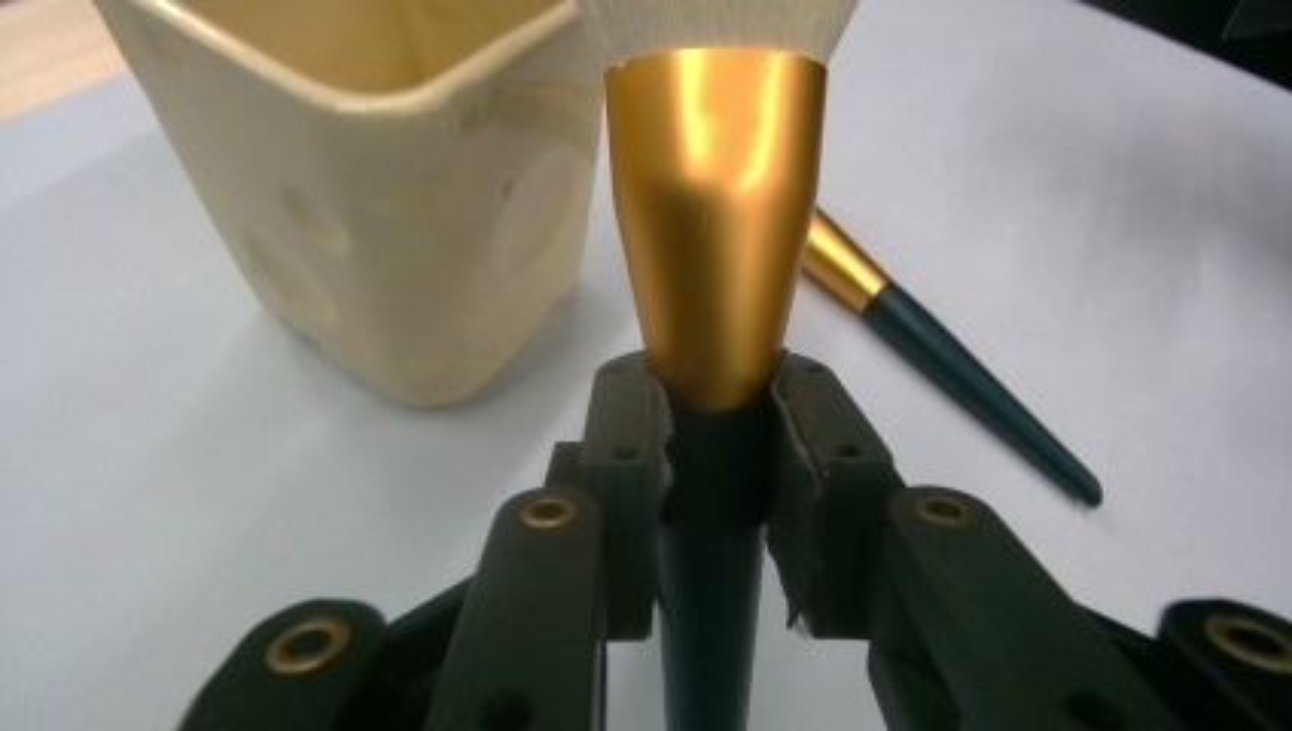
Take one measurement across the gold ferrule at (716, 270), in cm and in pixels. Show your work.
Real span ≈ 4.1 cm
Edges: (716, 50), (716, 409)
Span in pixels = 409 - 50 = 359 px
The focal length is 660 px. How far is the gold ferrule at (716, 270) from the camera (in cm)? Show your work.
Distance from the camera = focal length · real span / span in pixels = 660 · 4.1 / 359 = 7.5 cm
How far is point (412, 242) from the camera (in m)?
0.132
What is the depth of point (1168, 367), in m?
0.262
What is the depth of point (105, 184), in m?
0.221
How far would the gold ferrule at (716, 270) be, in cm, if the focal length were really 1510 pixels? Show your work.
Distance from the camera = focal length · real span / span in pixels = 1510 · 4.1 / 359 = 17.2 cm
